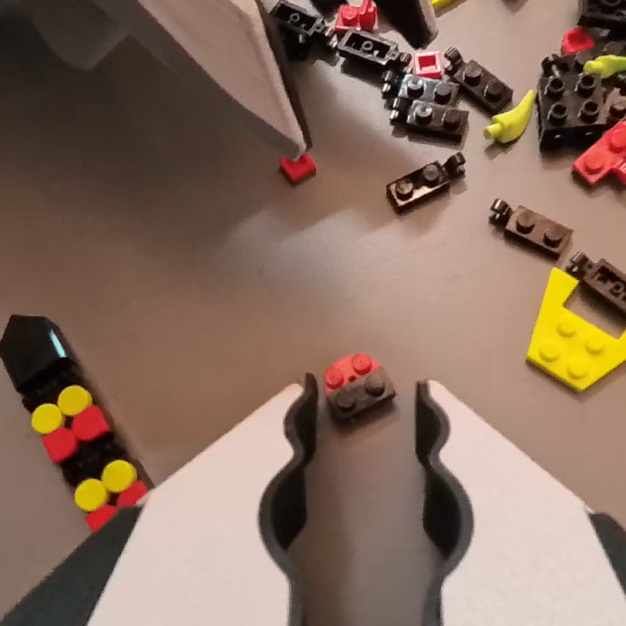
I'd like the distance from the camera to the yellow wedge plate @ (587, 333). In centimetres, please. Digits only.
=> 15.2
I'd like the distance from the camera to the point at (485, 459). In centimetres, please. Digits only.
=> 9.9
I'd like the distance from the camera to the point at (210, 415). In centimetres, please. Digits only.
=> 16.6
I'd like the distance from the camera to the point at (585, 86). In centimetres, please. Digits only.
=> 17.4
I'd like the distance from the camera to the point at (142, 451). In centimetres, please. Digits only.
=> 16.5
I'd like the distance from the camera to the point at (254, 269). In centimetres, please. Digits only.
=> 18.2
